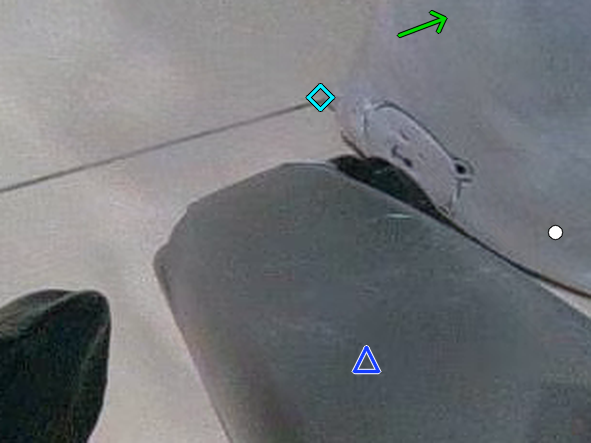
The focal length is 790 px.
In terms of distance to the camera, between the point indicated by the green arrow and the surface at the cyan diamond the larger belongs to the surface at the cyan diamond.
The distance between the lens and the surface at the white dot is 0.454 metres.
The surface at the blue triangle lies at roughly 0.128 metres from the camera.
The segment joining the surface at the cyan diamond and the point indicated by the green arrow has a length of 0.172 metres.
